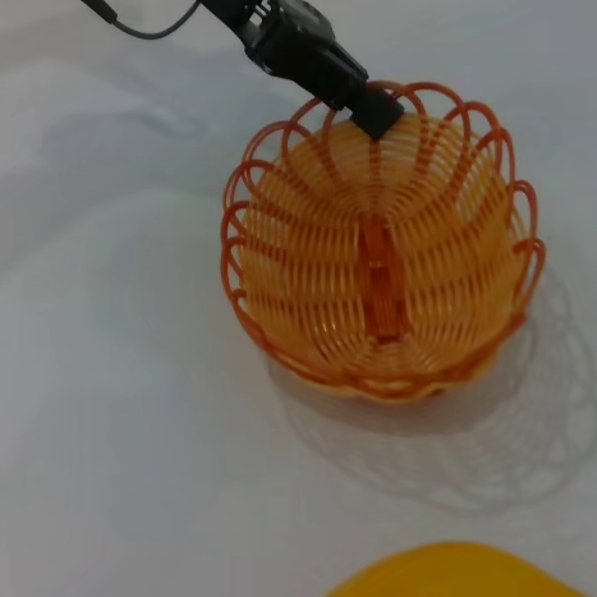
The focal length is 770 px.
**Question:** Teleop here, how wide is the basket so I can set the jaws?
A. 34.9 cm
B. 15.9 cm
C. 7.2 cm
**Answer:** B

